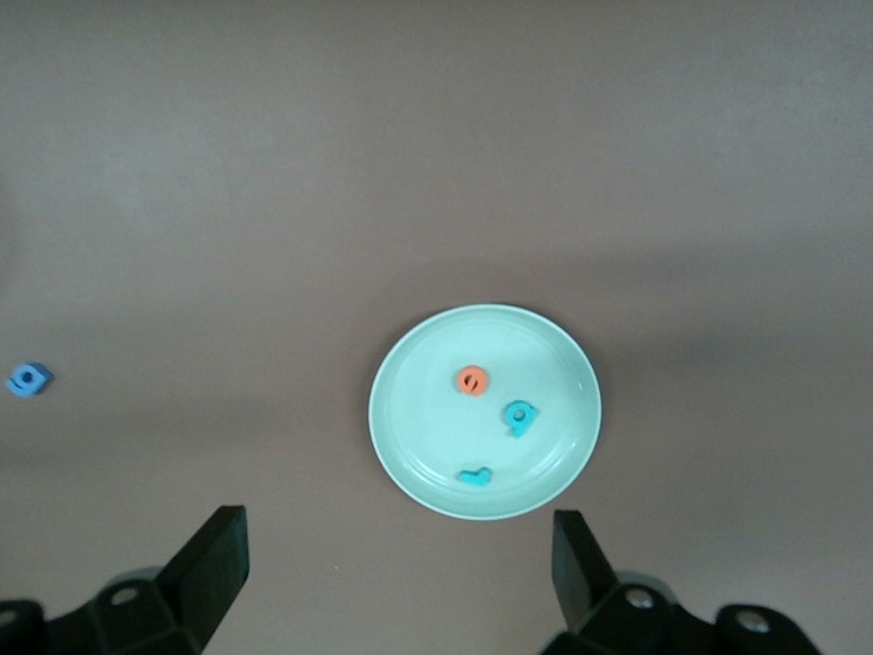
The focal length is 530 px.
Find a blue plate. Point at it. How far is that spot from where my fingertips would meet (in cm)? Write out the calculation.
Where the fingertips would meet: pixel (405, 522), depth ≈ 16.4 cm
Blue plate: pixel (446, 444), depth ≈ 47.9 cm
Ahead = object depth - fingertip depth = 47.9 - 16.4 = 31.5 cm
Right of the fingertips ≈ 1.7 cm
Down from the fingertips ≈ 4.4 cm
Total distance = √(ahead² + right² + down²) = √(31.5² + 1.7² + 4.4²) = 31.9 cm
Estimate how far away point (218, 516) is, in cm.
14.1
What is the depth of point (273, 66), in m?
0.41
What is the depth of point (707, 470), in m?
0.49
